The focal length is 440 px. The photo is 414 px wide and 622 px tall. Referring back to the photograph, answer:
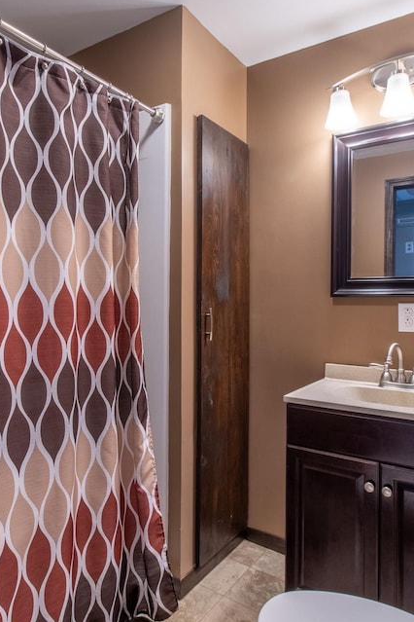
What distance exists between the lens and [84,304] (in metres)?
1.50

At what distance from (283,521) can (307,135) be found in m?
1.88

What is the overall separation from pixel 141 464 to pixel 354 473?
77 cm

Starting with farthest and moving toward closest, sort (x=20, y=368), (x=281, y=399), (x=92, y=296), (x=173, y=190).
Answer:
1. (x=281, y=399)
2. (x=173, y=190)
3. (x=92, y=296)
4. (x=20, y=368)

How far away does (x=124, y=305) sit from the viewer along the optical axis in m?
1.68

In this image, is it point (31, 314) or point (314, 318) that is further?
point (314, 318)

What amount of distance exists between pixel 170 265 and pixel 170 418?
25.2 inches

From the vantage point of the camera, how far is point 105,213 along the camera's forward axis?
1561 millimetres

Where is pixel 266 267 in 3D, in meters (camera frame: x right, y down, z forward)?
(0.30, -0.22, 2.27)

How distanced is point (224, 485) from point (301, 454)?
0.60 metres

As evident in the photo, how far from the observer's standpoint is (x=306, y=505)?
5.43 ft

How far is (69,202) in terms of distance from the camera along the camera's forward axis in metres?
1.44

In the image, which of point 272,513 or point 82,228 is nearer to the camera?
point 82,228

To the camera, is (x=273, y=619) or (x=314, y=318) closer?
(x=273, y=619)

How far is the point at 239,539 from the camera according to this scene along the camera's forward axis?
2296 millimetres

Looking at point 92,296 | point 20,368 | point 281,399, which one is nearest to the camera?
point 20,368

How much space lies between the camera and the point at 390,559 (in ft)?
4.89

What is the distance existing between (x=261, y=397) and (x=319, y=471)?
27.3 inches

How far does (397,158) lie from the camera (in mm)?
1913

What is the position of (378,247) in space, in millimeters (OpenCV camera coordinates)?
(744, -276, 1951)

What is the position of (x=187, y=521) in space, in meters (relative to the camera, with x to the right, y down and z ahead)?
(-0.09, 0.89, 1.89)

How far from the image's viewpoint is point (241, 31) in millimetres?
2023

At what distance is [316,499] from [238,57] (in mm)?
2064
